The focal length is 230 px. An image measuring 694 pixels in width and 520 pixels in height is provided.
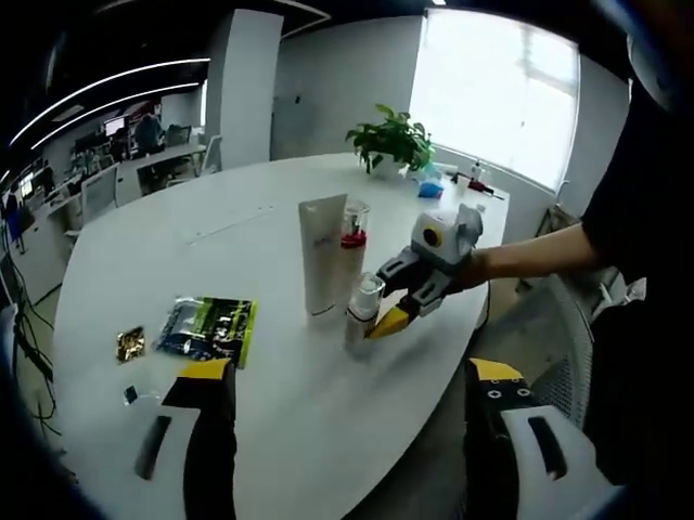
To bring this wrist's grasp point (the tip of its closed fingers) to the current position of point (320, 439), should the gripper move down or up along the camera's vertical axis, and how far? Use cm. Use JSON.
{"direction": "down", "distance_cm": 14.0}

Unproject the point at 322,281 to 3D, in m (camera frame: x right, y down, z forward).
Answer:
(-0.034, 0.025, 0.268)

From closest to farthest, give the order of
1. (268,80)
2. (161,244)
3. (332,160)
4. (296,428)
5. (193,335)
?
(296,428), (193,335), (161,244), (332,160), (268,80)

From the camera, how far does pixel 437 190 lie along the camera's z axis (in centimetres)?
87.0

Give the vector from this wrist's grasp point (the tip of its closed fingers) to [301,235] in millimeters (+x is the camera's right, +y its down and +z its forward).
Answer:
(-47, -75, 103)

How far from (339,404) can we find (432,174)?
1.275 metres

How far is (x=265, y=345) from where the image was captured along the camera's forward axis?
27.8cm

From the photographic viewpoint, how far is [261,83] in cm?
210.8

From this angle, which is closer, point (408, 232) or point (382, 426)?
point (382, 426)

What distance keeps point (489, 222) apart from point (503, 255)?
0.605 m

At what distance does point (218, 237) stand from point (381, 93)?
2.596m

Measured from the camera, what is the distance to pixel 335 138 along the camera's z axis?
2759 millimetres

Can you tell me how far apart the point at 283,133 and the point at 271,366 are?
12.455ft

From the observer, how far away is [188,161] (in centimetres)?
243.1

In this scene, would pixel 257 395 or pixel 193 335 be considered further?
pixel 193 335

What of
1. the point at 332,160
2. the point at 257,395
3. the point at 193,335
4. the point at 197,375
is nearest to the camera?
the point at 197,375

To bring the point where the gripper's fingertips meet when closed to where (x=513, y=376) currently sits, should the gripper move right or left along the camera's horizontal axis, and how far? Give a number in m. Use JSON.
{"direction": "right", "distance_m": 0.080}

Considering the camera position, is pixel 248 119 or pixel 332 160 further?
pixel 248 119

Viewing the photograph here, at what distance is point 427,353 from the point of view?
29.6 centimetres

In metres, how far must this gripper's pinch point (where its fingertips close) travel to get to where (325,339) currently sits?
0.189

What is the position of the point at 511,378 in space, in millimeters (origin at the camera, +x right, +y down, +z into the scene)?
(75, 55, 77)

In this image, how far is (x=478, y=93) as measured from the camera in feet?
5.138

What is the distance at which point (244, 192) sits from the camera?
0.719 m

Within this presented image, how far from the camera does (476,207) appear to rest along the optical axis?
917 millimetres

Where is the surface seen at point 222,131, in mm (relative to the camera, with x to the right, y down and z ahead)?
(-1554, -1553, 2137)

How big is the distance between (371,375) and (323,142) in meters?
3.197

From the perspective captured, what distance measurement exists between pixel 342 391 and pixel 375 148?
95.0 cm
